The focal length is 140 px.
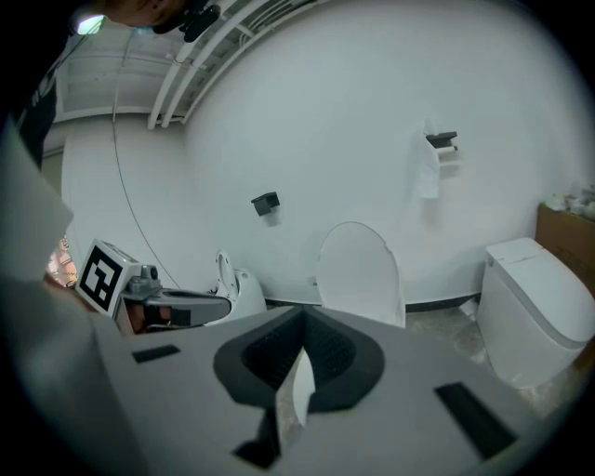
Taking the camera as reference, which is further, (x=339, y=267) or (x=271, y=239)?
(x=271, y=239)

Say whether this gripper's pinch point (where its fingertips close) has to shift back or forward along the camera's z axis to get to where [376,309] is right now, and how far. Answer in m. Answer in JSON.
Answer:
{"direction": "forward", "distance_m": 0.416}

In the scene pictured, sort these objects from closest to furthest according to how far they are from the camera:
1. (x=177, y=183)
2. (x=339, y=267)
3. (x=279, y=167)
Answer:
(x=339, y=267), (x=279, y=167), (x=177, y=183)

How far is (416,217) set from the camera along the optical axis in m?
0.66

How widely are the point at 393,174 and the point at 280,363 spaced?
882 millimetres

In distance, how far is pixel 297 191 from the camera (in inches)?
36.94

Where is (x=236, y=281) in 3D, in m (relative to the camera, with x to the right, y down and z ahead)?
(-0.519, 0.357, 1.044)

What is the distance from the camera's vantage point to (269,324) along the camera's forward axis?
0.229 ft

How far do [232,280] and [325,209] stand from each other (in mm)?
860

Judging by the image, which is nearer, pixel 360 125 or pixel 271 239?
pixel 360 125

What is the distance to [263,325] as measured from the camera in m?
0.07

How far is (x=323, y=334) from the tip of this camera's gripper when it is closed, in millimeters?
39

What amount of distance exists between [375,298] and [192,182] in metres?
2.20

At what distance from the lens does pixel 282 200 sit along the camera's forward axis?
101.4cm

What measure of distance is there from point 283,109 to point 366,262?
3.562 ft

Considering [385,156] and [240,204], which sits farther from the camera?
[240,204]

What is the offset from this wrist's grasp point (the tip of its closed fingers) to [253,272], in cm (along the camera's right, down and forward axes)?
(-51.3, 33.9, 135.1)

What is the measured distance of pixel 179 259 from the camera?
4.133 ft

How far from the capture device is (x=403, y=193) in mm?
657

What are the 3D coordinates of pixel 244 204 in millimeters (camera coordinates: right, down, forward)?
(-506, -288, 1199)

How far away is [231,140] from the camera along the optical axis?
1.04m

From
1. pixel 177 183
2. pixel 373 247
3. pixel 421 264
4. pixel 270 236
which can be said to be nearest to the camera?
pixel 373 247

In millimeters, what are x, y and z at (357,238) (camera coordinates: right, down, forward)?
(226, 6, 542)

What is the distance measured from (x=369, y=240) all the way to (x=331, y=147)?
0.60 m

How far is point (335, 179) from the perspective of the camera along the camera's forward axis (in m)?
0.80

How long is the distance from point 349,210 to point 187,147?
2.17 meters

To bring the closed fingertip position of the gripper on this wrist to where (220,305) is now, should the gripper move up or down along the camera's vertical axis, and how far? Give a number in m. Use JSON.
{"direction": "down", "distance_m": 0.036}
